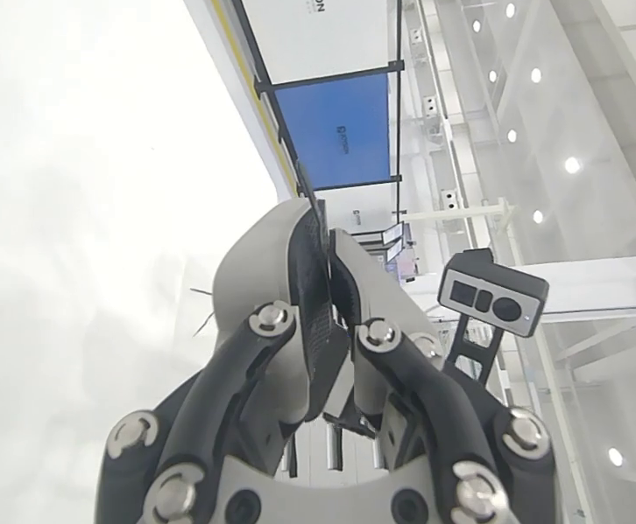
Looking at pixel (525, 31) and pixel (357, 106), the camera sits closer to pixel (357, 106).
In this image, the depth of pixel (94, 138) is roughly 0.3 meters.
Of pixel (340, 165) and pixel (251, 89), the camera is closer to pixel (251, 89).
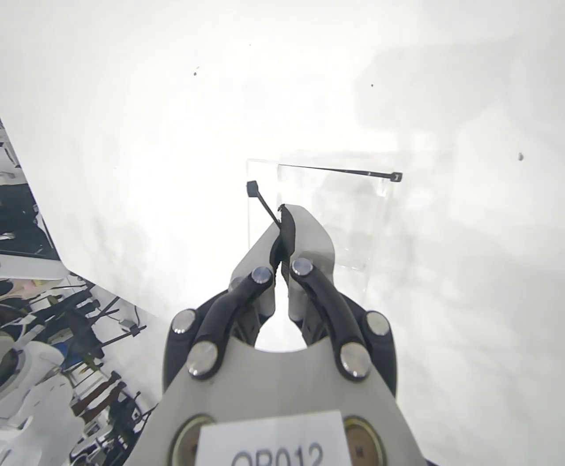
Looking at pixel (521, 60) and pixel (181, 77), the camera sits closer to pixel (521, 60).
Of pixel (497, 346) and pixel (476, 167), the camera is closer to pixel (476, 167).
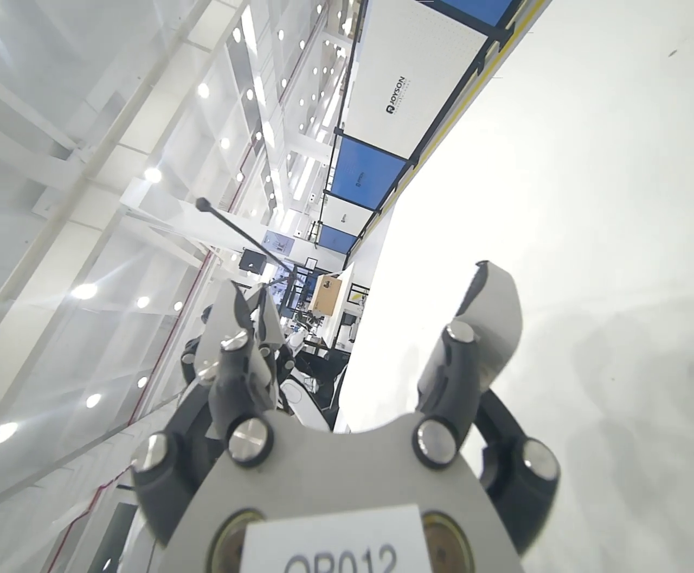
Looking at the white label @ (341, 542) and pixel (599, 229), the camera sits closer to the white label @ (341, 542).
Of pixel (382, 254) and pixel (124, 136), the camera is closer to pixel (382, 254).
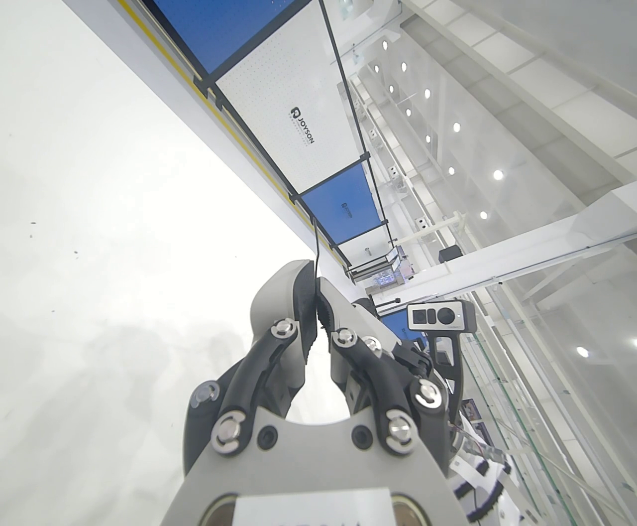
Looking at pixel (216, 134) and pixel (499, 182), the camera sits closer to pixel (216, 134).
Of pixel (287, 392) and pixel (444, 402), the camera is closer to pixel (444, 402).
